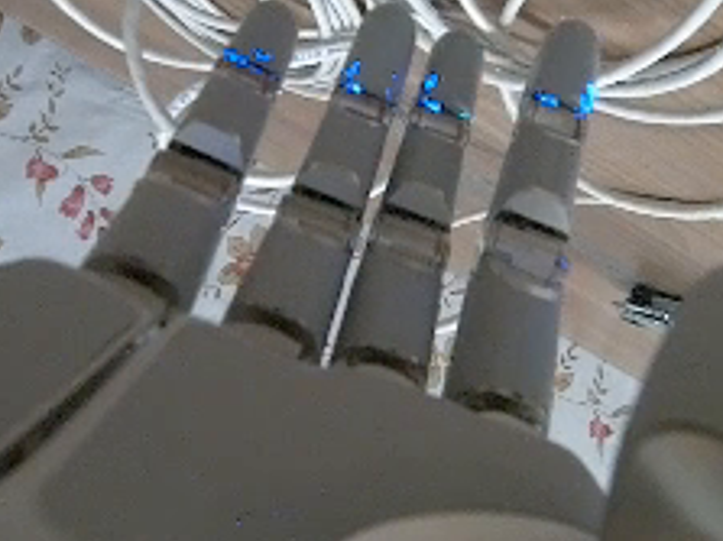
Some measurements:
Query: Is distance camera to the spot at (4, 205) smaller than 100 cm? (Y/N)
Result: Y
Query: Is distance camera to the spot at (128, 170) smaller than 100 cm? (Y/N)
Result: Y
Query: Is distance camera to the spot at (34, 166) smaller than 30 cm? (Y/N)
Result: N
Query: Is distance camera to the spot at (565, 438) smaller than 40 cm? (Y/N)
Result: N
